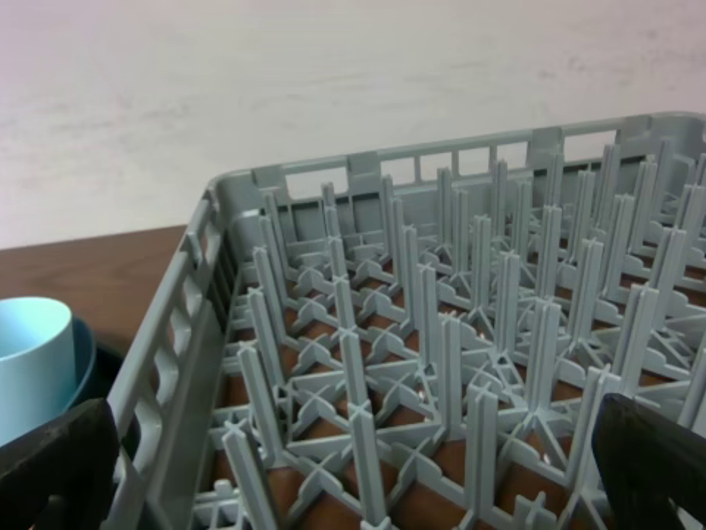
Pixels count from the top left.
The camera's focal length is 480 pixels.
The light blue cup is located 10.1 inches from the end effector's fingertips.
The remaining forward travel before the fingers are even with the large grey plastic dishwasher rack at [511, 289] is 8.3 inches.
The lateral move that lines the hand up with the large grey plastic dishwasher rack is 4.1 inches right.
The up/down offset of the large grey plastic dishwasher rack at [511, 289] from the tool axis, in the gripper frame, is 3.0 inches down.
